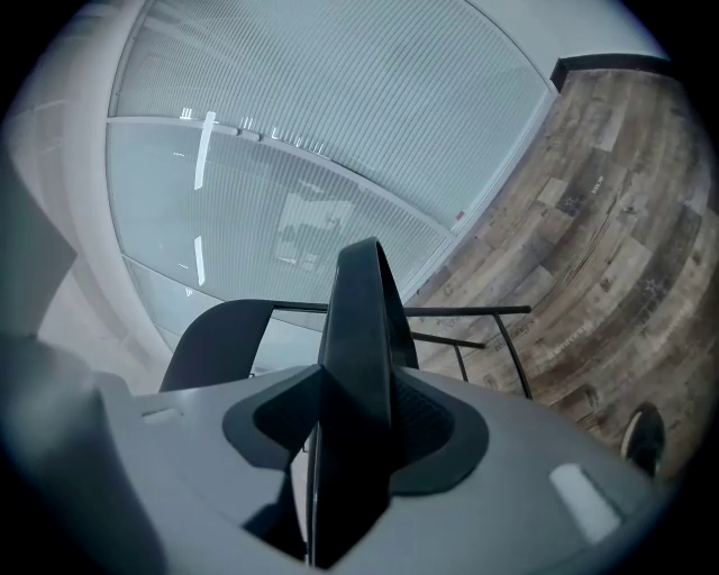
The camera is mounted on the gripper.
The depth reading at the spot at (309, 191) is 74 cm.
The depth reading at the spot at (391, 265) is 104 cm.
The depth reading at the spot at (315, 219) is 83 cm.
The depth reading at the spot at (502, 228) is 65 cm.
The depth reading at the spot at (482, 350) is 58 cm.
